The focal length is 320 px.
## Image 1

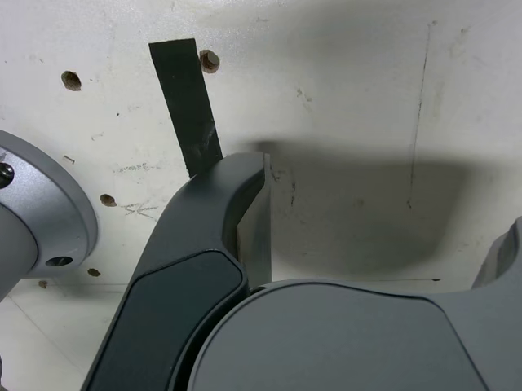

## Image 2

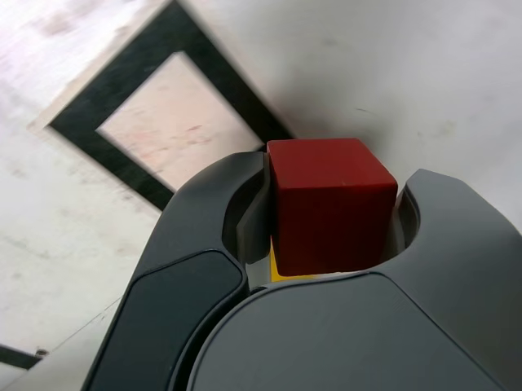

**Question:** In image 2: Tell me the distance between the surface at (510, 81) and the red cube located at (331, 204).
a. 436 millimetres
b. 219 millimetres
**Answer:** b.

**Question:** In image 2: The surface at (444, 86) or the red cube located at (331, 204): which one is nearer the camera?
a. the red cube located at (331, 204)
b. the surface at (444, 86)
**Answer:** a.

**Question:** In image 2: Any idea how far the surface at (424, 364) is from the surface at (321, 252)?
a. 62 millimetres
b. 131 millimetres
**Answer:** a.

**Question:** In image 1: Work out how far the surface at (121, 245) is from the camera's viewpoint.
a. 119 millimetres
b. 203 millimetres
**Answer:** b.

